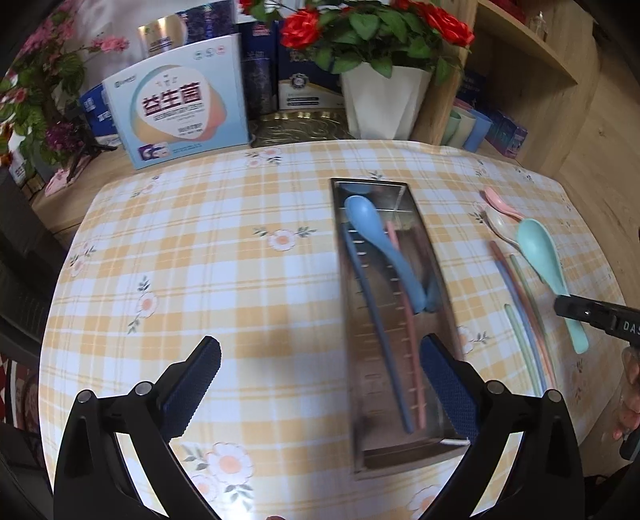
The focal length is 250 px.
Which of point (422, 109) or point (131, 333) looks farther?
point (422, 109)

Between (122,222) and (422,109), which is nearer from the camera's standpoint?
(122,222)

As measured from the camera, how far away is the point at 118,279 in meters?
0.226

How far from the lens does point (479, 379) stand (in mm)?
67

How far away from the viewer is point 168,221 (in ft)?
0.918

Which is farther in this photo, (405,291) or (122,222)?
(122,222)

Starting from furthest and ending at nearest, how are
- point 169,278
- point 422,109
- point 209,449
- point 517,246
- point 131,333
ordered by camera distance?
point 422,109
point 517,246
point 169,278
point 131,333
point 209,449

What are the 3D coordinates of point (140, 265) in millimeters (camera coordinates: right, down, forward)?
(-213, -1, 239)

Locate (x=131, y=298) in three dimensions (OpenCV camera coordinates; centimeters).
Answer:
(-20.8, 3.6, 21.4)

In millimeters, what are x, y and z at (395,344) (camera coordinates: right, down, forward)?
(69, 70, 205)

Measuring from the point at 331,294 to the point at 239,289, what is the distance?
0.088 metres

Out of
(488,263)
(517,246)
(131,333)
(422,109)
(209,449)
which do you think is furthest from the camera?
(422,109)

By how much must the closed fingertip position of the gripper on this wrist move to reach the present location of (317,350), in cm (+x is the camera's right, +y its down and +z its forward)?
(-0.1, 3.7, 7.0)

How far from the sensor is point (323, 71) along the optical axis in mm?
470

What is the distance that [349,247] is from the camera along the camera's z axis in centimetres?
25.6

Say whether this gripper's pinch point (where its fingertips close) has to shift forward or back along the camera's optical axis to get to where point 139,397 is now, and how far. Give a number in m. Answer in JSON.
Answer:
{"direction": "back", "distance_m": 0.075}

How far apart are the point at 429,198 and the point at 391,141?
0.501 feet

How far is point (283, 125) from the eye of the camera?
48.9 cm

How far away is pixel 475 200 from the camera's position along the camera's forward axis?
336 millimetres

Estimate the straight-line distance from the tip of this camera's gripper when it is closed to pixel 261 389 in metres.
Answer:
0.093

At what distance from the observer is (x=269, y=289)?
9.11 inches

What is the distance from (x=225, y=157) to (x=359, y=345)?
354 millimetres

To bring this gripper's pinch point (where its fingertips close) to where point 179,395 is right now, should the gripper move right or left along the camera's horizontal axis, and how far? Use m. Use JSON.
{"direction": "left", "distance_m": 0.047}

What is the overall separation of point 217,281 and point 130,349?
0.397 feet

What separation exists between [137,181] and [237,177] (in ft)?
0.678

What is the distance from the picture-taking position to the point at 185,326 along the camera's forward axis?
20.4 centimetres

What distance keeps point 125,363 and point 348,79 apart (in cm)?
49.5
